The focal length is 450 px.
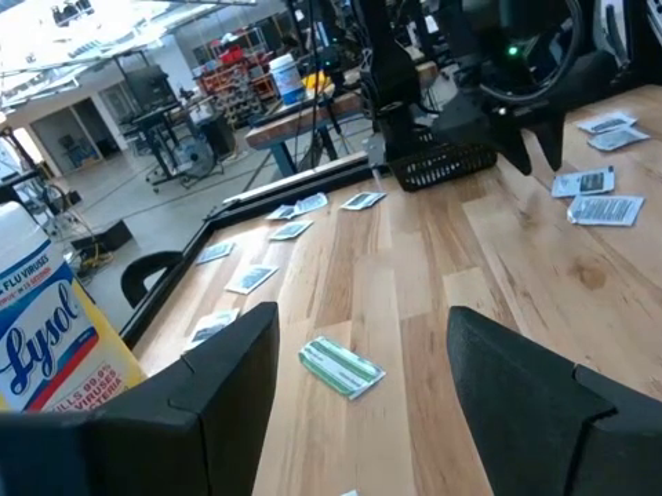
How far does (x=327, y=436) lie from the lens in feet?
1.011

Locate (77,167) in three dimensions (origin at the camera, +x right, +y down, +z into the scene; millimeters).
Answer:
(-2905, -926, 5106)

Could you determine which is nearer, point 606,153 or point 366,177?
point 606,153

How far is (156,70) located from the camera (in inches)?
186.99

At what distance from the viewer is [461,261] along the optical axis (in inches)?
17.46

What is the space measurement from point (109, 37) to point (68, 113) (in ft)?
3.098

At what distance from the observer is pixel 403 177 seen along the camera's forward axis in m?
0.670

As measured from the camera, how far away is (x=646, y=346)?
277 mm

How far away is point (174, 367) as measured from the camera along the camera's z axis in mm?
71

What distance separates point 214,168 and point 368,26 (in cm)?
433.8

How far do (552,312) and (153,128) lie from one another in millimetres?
5043

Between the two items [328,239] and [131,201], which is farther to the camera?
[131,201]

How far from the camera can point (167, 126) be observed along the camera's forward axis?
4.625 meters

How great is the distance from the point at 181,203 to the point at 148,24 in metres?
2.161

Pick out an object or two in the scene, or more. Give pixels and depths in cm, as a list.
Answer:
- strip (339, 365): 36.7 cm

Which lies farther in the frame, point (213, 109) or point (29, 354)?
point (213, 109)

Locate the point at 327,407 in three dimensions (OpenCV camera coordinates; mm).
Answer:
(-3, 119, 332)

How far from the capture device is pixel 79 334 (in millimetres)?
359
